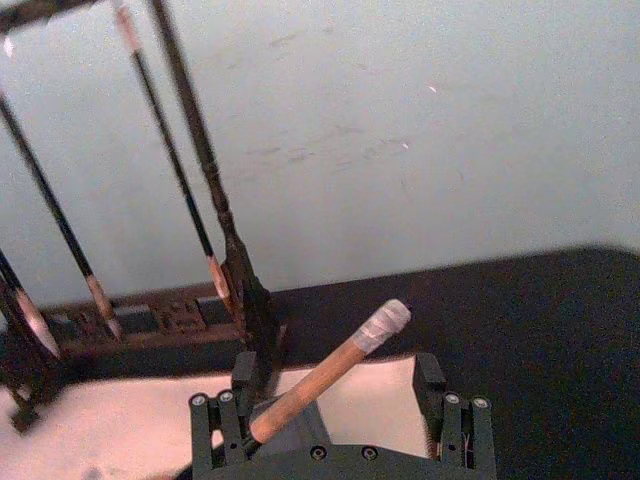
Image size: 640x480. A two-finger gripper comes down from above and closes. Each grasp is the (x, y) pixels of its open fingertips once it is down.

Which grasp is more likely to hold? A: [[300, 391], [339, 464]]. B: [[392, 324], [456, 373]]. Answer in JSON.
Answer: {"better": "A", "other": "off_balance"}

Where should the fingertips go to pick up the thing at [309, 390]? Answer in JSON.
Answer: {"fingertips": [[323, 368], [372, 433]]}

